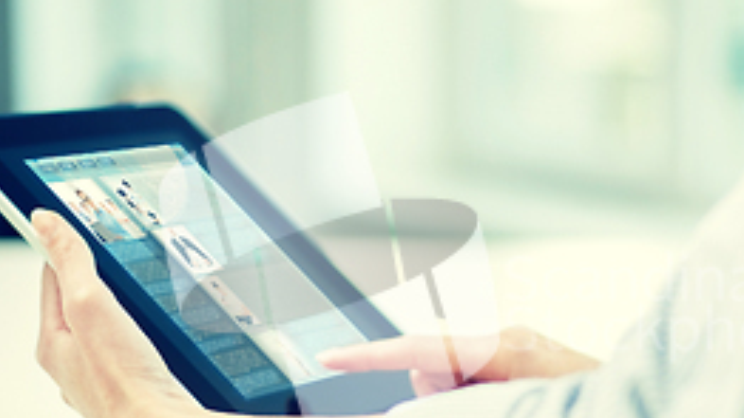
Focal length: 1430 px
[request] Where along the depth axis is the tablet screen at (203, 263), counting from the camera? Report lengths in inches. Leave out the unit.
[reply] 27.5
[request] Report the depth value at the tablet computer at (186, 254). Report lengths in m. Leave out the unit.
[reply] 0.698
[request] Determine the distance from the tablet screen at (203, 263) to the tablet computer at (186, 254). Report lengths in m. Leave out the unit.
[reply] 0.009
